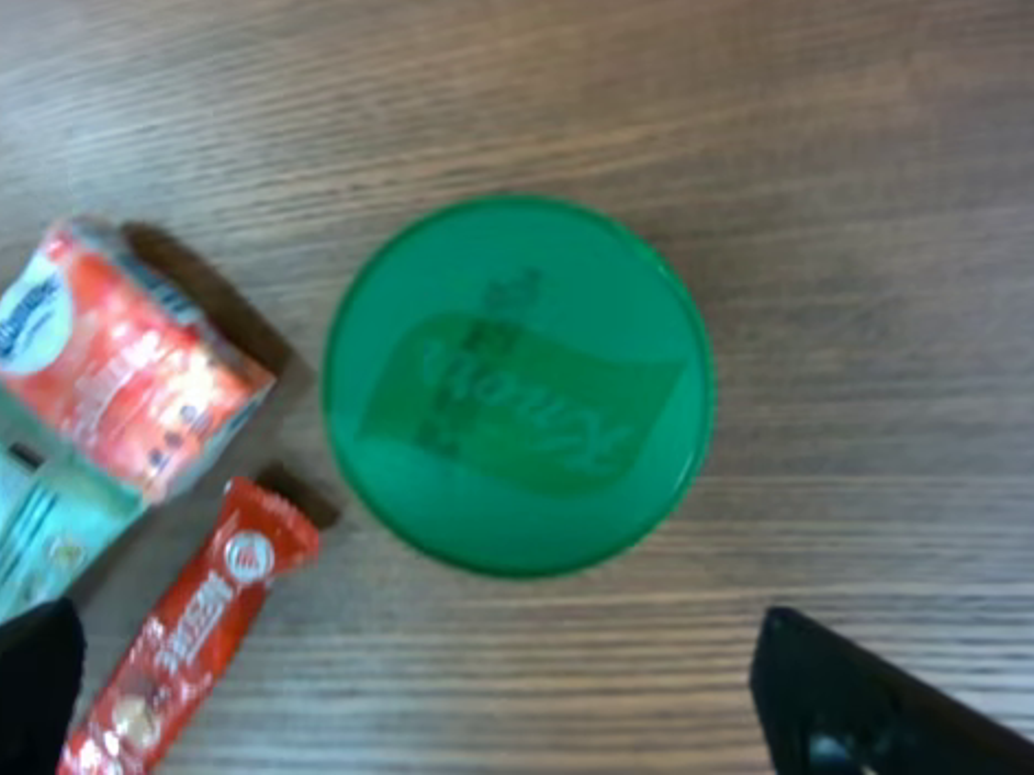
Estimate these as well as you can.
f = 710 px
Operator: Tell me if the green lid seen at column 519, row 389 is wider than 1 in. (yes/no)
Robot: yes
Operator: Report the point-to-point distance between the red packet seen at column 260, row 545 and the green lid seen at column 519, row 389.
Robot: 4.9 in
